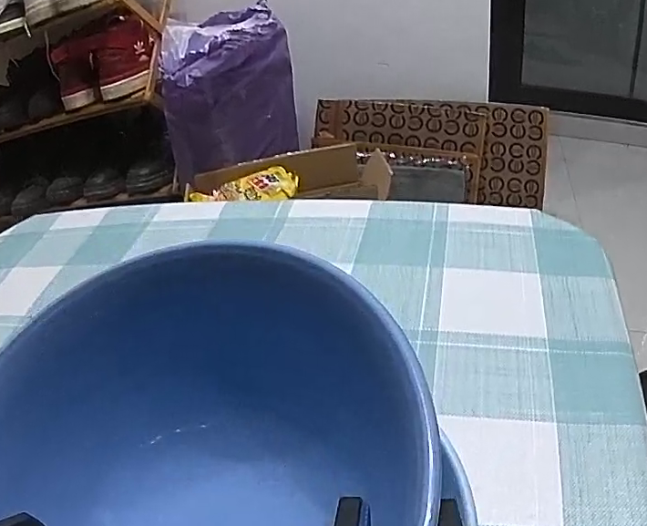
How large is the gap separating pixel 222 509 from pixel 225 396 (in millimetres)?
42

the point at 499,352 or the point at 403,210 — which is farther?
the point at 403,210

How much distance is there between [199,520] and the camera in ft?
0.616

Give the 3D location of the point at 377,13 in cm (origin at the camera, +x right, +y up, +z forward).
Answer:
(9.6, 52.8, 108.8)

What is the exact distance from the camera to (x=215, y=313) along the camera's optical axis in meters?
0.195

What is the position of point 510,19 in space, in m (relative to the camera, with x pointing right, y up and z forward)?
(0.559, 0.806, 1.606)

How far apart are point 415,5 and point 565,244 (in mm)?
799

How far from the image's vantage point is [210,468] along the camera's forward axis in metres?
0.198

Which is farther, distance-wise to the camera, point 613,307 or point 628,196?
point 628,196

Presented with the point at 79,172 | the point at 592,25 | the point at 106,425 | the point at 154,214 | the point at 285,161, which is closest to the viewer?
the point at 106,425

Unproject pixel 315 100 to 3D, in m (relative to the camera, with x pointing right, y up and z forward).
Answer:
(-0.024, 0.368, 1.230)

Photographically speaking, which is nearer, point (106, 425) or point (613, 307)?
point (106, 425)

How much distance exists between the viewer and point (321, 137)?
120.6 centimetres

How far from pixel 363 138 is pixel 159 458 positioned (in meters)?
1.051

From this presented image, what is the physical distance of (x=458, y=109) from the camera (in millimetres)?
1125

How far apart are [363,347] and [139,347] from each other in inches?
3.60

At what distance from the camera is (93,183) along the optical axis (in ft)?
3.818

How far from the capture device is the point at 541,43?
5.376 feet

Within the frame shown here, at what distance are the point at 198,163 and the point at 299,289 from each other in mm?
900

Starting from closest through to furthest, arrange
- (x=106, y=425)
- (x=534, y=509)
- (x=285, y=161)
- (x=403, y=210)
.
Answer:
1. (x=106, y=425)
2. (x=534, y=509)
3. (x=403, y=210)
4. (x=285, y=161)

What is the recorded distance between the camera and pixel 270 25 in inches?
38.21

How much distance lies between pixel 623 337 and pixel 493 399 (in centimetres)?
11.8

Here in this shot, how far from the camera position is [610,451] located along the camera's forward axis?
0.278 meters
